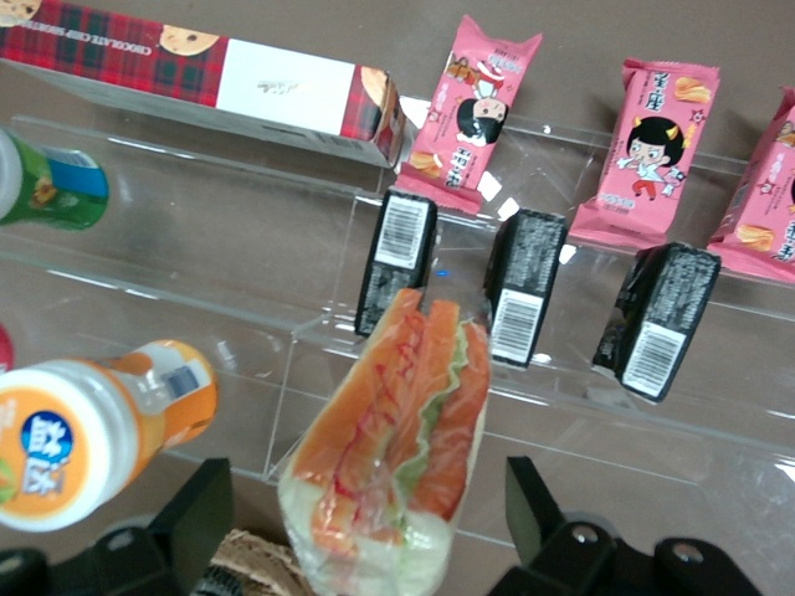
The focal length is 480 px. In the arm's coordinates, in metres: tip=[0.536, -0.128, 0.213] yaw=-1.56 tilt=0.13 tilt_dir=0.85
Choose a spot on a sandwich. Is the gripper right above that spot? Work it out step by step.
Sandwich: pixel (398, 435)
Where the gripper would land: (372, 463)
Offset right in the image ~ 0.009 m
Offset up in the image ~ 0.013 m
Image right, in the arm's axes = (cos(yaw), sin(yaw)) = (cos(-1.56), sin(-1.56)) = (0.011, -1.000)
Image up, in the arm's axes = (-sin(yaw), cos(yaw)) = (1.000, 0.011)
Move = offset right * image right + offset up * image up = 0.009 * (0.011, -1.000) + 0.013 * (1.000, 0.011) = (0.013, -0.009) m
Goal = tip + move = (0.536, -0.128) + (0.013, -0.009) = (0.549, -0.137) m
Length of the move = sqrt(0.013**2 + (-0.009)**2) = 0.016 m
Lined up (within 0.02 m)? 0.016 < 0.02, so yes
